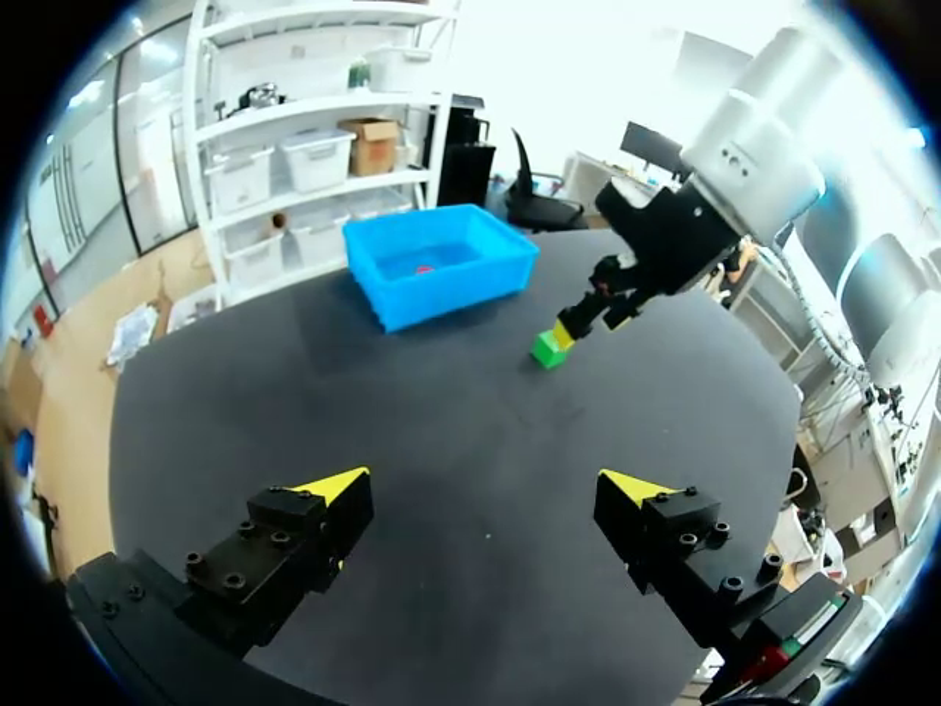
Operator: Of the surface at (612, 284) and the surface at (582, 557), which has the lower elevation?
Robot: It's the surface at (582, 557).
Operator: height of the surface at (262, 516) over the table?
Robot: Its height is 17.6 centimetres.
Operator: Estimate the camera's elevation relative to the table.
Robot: The camera is at 25.8 centimetres.
